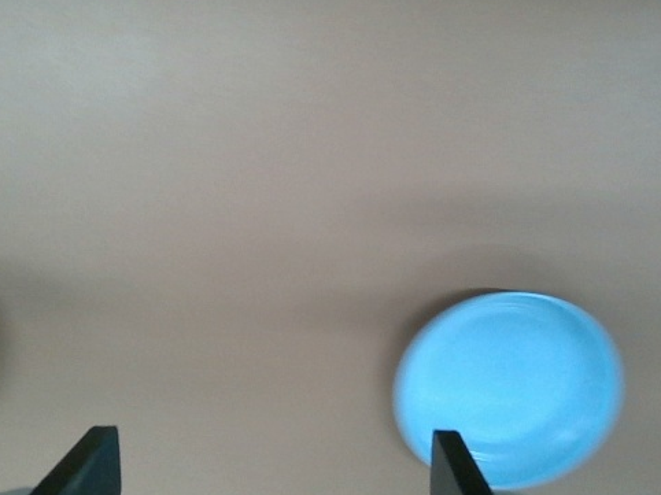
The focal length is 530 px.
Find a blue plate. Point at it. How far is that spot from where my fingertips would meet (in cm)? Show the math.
Where the fingertips would meet: pixel (281, 440), depth ≈ 16.4 cm
Blue plate: pixel (514, 369), depth ≈ 49.5 cm
Forward = object depth - fingertip depth = 49.5 - 16.4 = 33.1 cm
Right of the fingertips ≈ 19.7 cm
Down from the fingertips ≈ 5.4 cm
Straight-line distance = √(forward² + right² + down²) = √(33.1² + 19.7² + 5.4²) = 38.9 cm
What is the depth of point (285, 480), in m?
0.531
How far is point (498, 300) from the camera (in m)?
0.480
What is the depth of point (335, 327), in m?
0.496
